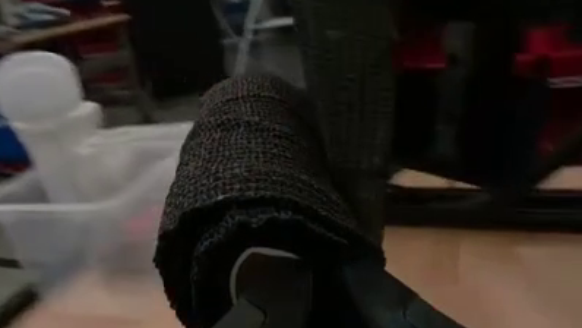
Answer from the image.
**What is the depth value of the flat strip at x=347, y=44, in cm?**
approx. 12.4 cm

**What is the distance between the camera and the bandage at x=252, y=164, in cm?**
approx. 11.3 cm

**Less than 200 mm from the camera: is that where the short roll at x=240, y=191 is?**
yes

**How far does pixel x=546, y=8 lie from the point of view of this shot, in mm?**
approx. 156 mm

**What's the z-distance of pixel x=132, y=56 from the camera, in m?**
approx. 4.133 m

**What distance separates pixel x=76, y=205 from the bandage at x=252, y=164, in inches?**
approx. 14.5 in

